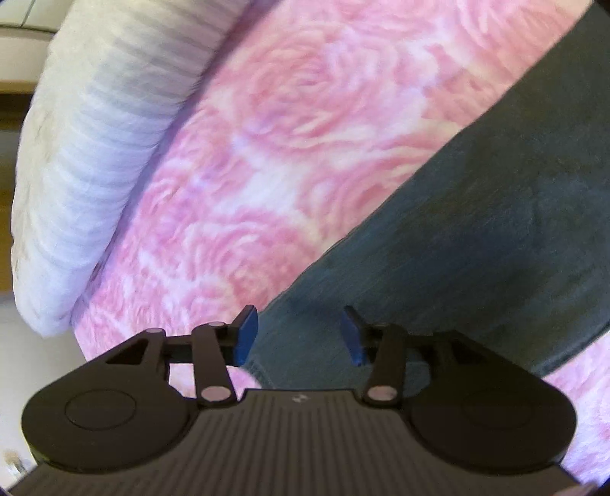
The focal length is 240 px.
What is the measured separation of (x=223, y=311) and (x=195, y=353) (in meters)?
0.11

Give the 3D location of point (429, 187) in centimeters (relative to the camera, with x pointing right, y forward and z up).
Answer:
(7.3, 12.1, 3.6)

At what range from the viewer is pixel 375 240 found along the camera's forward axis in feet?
0.45

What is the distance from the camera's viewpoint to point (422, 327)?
13.6 cm

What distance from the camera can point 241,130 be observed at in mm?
155

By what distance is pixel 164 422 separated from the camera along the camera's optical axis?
4.0 centimetres

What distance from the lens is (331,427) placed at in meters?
0.05

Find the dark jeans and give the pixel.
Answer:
(477, 214)

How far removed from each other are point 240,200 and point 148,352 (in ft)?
0.39

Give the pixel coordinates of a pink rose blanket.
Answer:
[267, 160]

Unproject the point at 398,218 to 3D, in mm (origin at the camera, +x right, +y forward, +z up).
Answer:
(56, 131, 19)

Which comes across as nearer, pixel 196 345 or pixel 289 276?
pixel 196 345

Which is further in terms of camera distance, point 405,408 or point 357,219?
point 357,219

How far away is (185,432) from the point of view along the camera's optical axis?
0.04 m

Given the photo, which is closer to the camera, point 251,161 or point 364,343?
point 364,343

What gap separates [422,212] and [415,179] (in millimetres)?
20

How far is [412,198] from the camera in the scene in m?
0.13

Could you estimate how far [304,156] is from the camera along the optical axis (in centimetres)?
14.2

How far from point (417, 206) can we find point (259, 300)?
12.4cm
